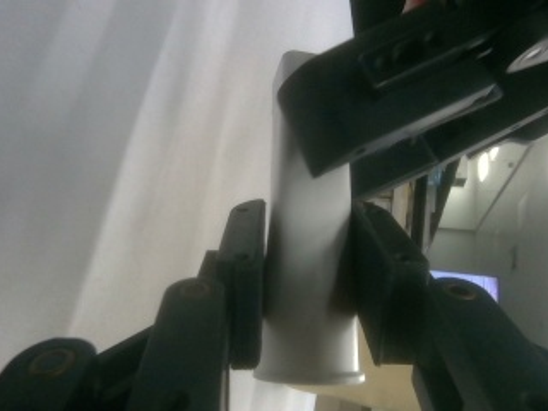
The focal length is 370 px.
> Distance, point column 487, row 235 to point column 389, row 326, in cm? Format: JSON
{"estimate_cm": 448.5}
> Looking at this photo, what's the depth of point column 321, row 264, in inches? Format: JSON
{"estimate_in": 3.0}
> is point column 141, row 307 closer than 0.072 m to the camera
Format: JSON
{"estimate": false}
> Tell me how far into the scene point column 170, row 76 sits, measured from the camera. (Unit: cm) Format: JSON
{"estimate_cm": 13.8}
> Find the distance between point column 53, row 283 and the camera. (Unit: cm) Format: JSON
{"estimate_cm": 9.8}
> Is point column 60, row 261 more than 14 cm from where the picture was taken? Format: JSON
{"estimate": false}
